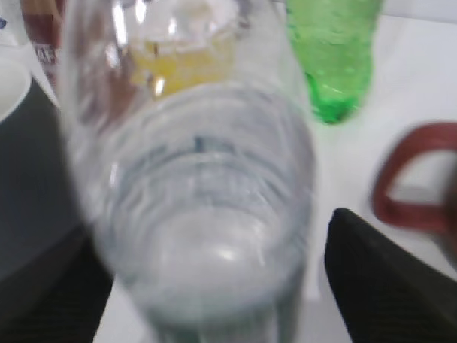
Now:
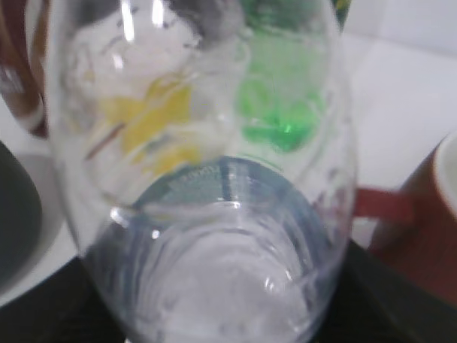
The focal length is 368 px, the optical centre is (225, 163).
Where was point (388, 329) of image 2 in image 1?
on the gripper
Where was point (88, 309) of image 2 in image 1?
on the gripper
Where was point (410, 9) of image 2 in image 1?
out of view
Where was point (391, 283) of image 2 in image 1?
on the gripper
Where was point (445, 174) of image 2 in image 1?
out of view
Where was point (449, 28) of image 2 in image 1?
out of view
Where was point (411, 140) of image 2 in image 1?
out of view
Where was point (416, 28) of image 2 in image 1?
out of view
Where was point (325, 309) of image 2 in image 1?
on the gripper
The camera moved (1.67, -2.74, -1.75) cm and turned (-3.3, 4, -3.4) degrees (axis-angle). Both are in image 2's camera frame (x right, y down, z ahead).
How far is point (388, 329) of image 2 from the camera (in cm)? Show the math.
In image 1: it moves with the camera, so can't triangulate
Depth ~ 6.6 cm
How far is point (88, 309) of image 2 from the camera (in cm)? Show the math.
In image 1: it moves with the camera, so can't triangulate
Depth ~ 7.7 cm
